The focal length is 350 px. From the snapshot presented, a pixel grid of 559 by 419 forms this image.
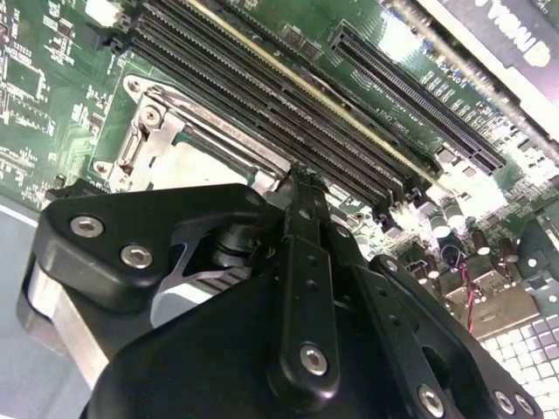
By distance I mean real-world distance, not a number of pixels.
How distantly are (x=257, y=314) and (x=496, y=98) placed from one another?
0.216 feet

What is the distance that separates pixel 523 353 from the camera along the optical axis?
6.33 inches

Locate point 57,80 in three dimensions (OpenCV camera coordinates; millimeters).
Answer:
(-100, -58, 155)

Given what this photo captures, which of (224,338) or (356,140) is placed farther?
(356,140)

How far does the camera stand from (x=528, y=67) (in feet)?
0.215

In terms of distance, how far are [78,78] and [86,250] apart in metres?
0.121

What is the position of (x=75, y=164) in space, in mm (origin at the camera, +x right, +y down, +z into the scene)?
(-109, -23, 185)

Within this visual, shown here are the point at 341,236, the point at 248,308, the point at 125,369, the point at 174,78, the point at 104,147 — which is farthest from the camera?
the point at 104,147

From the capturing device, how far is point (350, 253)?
11.3 centimetres

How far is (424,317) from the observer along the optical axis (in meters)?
0.098

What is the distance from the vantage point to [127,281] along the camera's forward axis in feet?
0.215

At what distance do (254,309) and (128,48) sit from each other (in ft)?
0.382

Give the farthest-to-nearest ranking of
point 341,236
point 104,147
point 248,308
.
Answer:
point 104,147, point 341,236, point 248,308

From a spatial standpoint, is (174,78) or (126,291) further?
(174,78)

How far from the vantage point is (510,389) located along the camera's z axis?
81mm

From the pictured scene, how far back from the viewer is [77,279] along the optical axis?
6.7 centimetres

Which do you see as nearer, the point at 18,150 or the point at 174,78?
the point at 174,78

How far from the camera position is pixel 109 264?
0.216 ft

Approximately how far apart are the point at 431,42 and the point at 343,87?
7.9 centimetres

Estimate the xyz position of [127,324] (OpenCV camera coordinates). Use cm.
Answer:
(-3.0, 2.3, 6.8)

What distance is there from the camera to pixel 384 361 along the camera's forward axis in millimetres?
71
